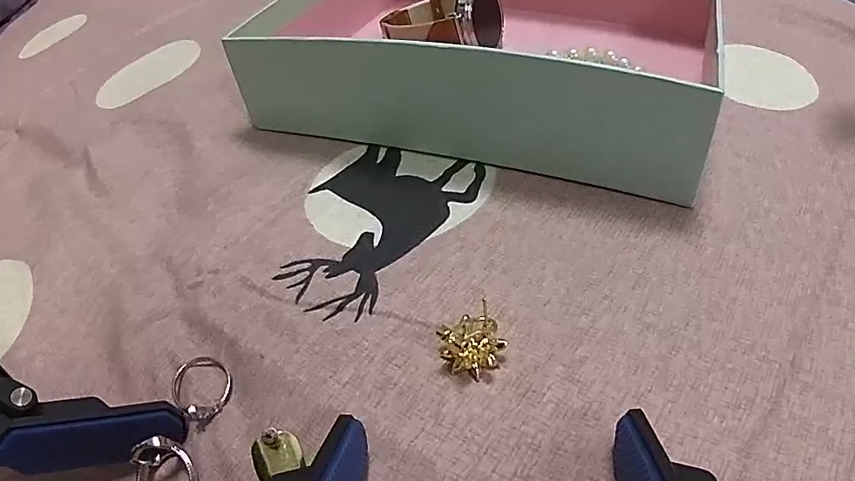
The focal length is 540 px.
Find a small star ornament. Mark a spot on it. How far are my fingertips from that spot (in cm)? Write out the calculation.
Where the fingertips would meet: pixel (498, 431), depth ≈ 12.9 cm
Small star ornament: pixel (472, 343), depth ≈ 13.9 cm
Ahead = object depth - fingertip depth = 13.9 - 12.9 = 1.0 cm
Right of the fingertips ≈ -0.7 cm
Down from the fingertips ≈ -2.1 cm
Straight-line distance = √(ahead² + right² + down²) = √(1.0² + (-0.7)² + (-2.1)²) = 2.4 cm
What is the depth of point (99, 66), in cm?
25.8
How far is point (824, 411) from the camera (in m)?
0.12
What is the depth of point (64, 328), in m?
0.14
